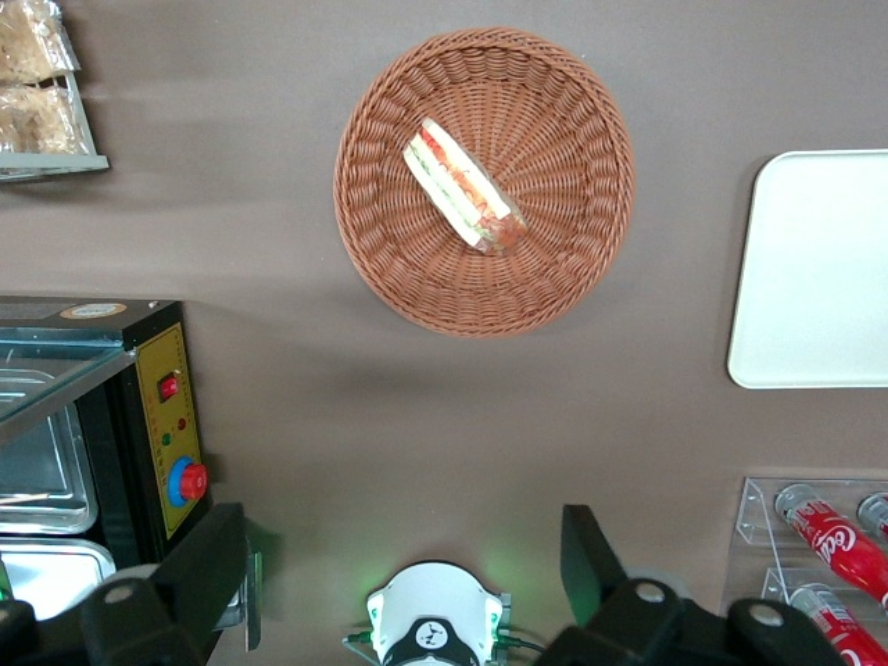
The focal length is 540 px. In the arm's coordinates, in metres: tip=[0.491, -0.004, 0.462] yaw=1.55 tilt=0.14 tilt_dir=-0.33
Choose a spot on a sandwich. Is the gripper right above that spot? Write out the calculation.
Sandwich: at (461, 188)
Spot straight below the gripper: (450, 267)
Error right in the picture: about 0.013 m
Error up in the picture: about 0.087 m
Picture right, in the arm's axes = (cos(yaw), sin(yaw)) = (cos(1.55), sin(1.55)) = (0.021, 1.000)
Picture up, in the arm's axes = (-sin(yaw), cos(yaw)) = (-1.000, 0.021)
Move = error right * picture right + error up * picture up = 0.013 * (0.021, 1.000) + 0.087 * (-1.000, 0.021) = (-0.087, 0.015) m
New position = tip + move = (0.491, -0.004) + (-0.087, 0.015) = (0.404, 0.011) m
Length of the move = sqrt((-0.087)^2 + 0.015^2) = 0.088 m
Lined up (within 0.02 m)? 0.088 >= 0.02, so no
